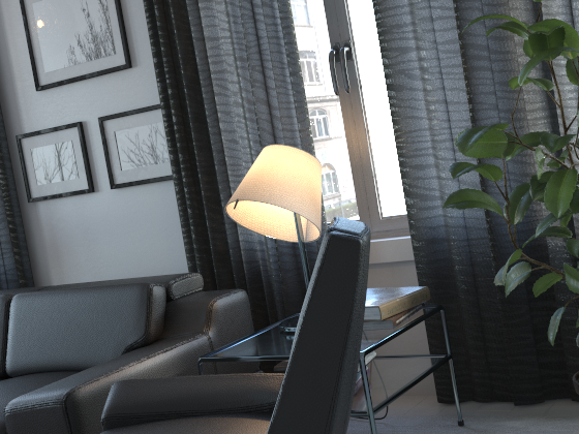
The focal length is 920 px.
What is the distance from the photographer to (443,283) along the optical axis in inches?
127

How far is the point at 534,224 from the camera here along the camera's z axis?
3069 mm

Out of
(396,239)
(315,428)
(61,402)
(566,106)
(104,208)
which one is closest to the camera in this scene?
(315,428)

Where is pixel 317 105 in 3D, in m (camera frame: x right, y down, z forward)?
(0.11, -0.44, 3.59)

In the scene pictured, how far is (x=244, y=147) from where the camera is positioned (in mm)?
3594

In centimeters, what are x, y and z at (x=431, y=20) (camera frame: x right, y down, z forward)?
(49, -67, 310)

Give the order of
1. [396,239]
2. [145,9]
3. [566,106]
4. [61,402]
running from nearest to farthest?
[61,402] → [566,106] → [396,239] → [145,9]

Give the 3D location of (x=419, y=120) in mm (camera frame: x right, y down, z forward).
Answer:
(456, -340, 3198)

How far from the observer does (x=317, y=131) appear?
361 cm

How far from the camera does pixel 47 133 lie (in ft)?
14.1

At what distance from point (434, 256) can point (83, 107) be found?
6.04 ft

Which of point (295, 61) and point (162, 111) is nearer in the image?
point (295, 61)

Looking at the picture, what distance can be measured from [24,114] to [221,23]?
51.7 inches

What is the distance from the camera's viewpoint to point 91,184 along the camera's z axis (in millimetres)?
4199

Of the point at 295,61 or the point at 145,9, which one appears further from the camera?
the point at 145,9

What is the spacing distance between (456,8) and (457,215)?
2.31ft

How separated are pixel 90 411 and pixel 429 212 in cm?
134

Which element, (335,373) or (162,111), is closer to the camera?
(335,373)

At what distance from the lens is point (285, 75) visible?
11.4 ft

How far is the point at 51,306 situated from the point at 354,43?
150 centimetres

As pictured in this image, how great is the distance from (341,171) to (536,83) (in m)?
1.20

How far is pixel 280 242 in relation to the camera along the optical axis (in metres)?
3.52

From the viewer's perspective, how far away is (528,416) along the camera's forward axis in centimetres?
299
